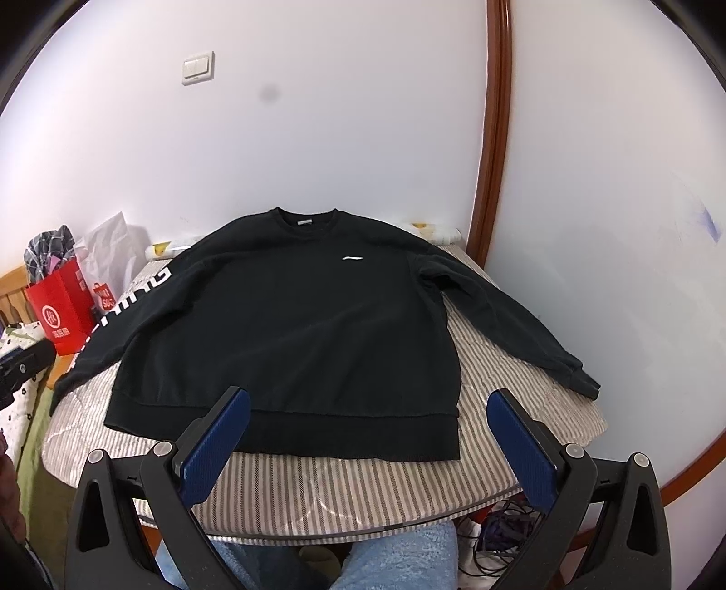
Which is closest to the camera between the surface at (516, 415) and the bed at pixel (372, 494)? Reply in plain English.
=> The nearer one is the surface at (516, 415).
Which is closest to the camera between the surface at (442, 389) and the surface at (272, 313)? Reply in plain English.
=> The nearer one is the surface at (442, 389).
Which is closest to the camera between the surface at (274, 488) and the surface at (477, 84)? Reply in plain English.
=> The nearer one is the surface at (274, 488).
Which is closest to the camera between the surface at (390, 139) and the surface at (602, 301)? Reply in plain English.
=> The nearer one is the surface at (602, 301).
Estimate the real-world distance between the bed at pixel (372, 494) and the surface at (602, 301). Reply in plain English.
=> It comes to 21.0 inches.
